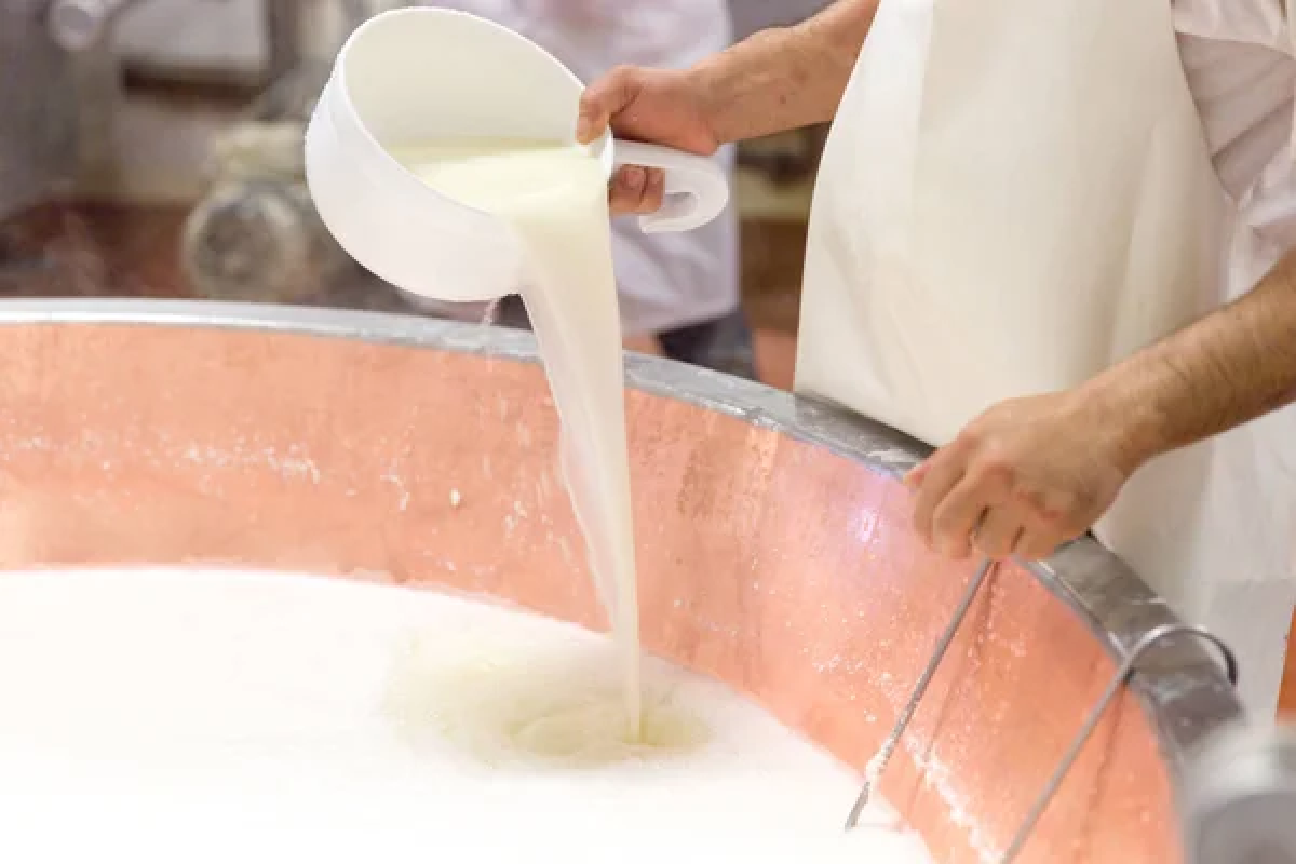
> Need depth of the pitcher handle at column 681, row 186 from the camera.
166 cm
